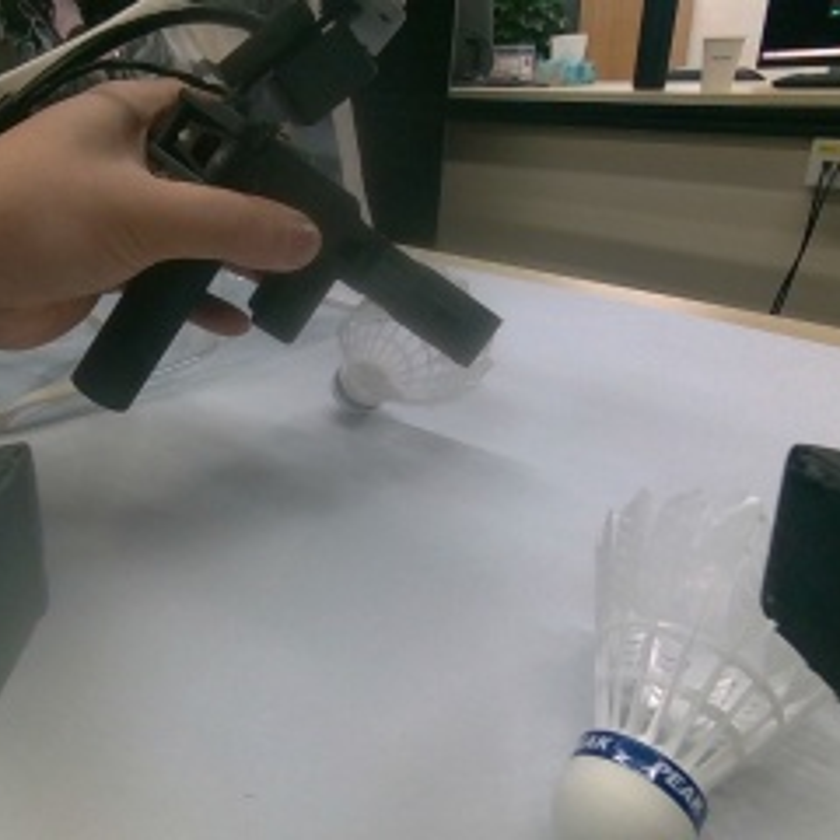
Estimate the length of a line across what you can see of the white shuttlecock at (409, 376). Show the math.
True span ≈ 5.5 cm
Edge pixels: (340, 346), (456, 396)
Span in pixels = √((456 - 340)² + (396 - 346)²) = 126 px
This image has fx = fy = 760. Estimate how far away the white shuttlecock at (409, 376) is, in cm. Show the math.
Depth = focal length × true span / span in pixels = 760 × 5.5 / 126 = 33.2 cm
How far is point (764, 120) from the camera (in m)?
1.288
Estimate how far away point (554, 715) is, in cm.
18.7
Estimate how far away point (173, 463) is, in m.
0.315
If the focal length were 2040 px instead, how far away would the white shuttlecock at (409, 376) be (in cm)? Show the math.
Depth = focal length × true span / span in pixels = 2040 × 5.5 / 126 = 89.0 cm
